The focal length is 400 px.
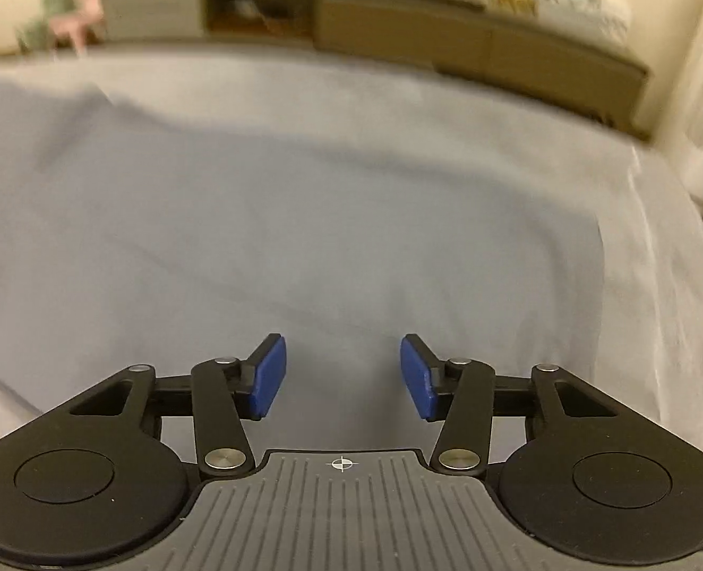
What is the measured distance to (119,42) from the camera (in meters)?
1.21

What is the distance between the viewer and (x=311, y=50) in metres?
1.15

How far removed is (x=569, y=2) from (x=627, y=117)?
19.16 inches

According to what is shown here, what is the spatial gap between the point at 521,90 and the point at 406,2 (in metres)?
0.47

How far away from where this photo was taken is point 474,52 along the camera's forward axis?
104.2 centimetres

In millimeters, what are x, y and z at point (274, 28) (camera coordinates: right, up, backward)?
(-279, 927, -1185)

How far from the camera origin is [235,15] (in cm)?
122.6

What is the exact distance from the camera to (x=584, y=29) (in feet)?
3.42

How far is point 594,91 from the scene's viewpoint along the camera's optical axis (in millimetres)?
1018

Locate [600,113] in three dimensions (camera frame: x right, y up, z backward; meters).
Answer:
(0.875, 0.594, -1.075)

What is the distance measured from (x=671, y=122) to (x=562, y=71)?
55.3 cm

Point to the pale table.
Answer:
[683,301]

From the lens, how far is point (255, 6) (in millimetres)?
1215

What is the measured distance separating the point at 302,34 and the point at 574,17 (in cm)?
102.0

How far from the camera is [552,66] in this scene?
100.4 centimetres
